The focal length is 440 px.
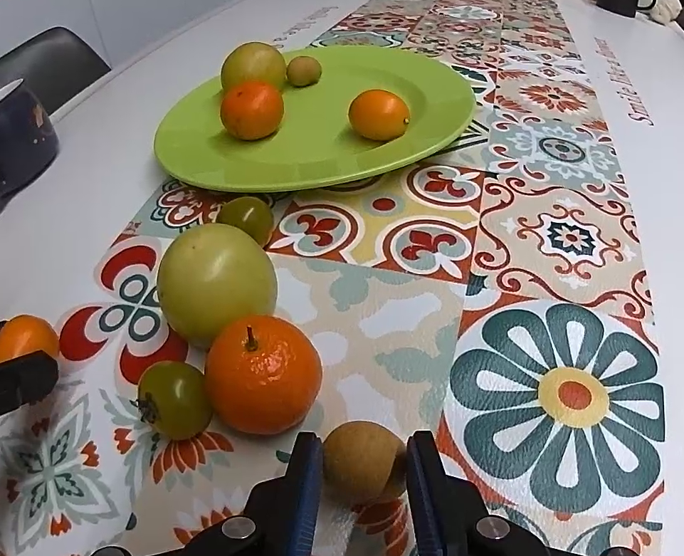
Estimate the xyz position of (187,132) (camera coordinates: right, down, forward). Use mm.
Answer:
(-107, -103, 281)

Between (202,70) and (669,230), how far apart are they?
440 millimetres

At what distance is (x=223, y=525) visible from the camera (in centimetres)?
7.0

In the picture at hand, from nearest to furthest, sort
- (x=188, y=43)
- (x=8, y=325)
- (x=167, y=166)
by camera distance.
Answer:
(x=8, y=325) → (x=167, y=166) → (x=188, y=43)

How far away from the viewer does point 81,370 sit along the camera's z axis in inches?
6.89

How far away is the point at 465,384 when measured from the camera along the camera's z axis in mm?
153

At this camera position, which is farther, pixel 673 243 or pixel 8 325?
pixel 673 243

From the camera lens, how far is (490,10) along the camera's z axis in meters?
0.51

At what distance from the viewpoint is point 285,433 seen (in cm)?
14.8

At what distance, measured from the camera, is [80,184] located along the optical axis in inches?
11.44

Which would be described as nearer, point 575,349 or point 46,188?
point 575,349

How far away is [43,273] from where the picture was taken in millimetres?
227

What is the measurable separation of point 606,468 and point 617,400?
2.9 centimetres

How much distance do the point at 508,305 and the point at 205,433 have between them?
132 millimetres

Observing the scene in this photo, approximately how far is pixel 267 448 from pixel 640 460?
0.14m

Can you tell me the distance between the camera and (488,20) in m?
0.48

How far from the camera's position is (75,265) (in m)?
0.23

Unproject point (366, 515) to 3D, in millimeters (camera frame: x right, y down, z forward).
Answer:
(7, 76, 126)

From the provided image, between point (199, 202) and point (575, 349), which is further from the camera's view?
point (199, 202)

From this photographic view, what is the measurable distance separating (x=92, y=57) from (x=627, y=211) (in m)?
0.67

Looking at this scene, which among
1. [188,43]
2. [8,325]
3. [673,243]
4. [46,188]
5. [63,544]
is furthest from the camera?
[188,43]

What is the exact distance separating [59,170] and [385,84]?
28.0cm

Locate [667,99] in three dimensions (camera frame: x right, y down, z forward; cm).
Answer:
(31.9, -19.2, 32.5)
